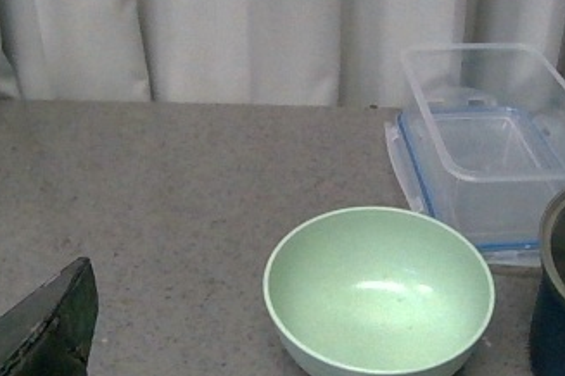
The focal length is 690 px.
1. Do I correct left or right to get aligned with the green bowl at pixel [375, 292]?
Should be right.
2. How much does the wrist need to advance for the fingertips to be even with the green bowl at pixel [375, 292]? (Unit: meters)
Close to 0.263 m.
